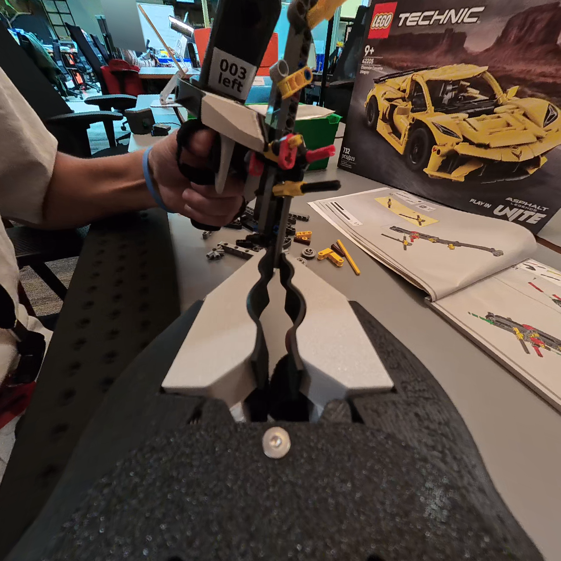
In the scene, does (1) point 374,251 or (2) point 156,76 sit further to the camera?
(2) point 156,76

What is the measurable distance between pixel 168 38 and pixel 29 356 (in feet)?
14.89

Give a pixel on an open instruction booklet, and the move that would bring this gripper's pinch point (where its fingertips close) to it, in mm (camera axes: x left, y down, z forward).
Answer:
(431, 242), offset (-207, -36, 170)

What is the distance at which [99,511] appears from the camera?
4.1cm

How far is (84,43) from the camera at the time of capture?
2.20 metres

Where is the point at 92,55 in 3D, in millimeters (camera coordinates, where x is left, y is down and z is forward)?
(1774, -2124, 2224)

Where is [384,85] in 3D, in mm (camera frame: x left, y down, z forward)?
(-185, -349, 421)

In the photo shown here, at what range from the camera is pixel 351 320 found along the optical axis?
8.6 cm

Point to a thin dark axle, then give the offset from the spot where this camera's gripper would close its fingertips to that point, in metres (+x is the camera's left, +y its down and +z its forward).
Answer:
(280,224), offset (-0.001, -0.018, -0.013)

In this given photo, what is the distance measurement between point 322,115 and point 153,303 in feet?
1.59

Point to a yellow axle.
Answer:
(348, 257)

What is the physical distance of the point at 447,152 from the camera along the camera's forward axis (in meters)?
0.39

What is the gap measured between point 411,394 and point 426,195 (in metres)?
0.49

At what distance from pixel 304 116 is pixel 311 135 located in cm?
3.7

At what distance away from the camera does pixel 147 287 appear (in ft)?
0.76

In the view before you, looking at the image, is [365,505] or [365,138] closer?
[365,505]

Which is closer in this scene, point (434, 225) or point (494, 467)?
point (494, 467)

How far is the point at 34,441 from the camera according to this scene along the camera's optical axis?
138 millimetres

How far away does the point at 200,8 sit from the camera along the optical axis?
4668 mm

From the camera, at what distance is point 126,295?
0.729ft
